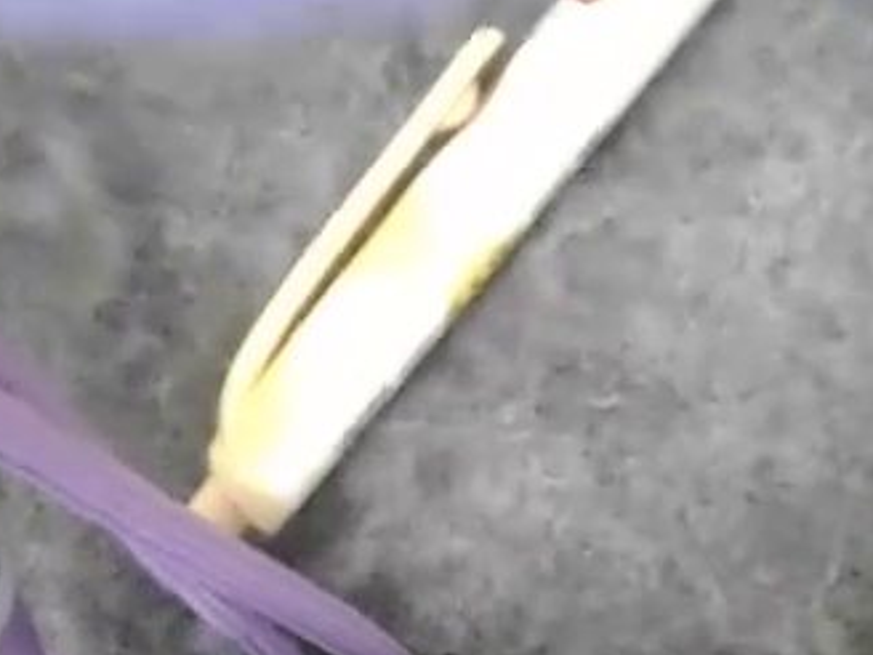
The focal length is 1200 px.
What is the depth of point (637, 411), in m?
0.119
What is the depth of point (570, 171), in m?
0.116
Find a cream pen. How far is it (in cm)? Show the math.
Position in the image: (499, 137)
Opposite edges: (415, 110), (538, 212)
Span in pixels = √((538 − 415)² + (212 − 110)²) = 160 px
Physical span ≈ 1.5 cm
Depth = focal length × physical span ÷ span in pixels = 1200 × 1.5 ÷ 160 = 11.2 cm
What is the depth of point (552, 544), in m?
0.121
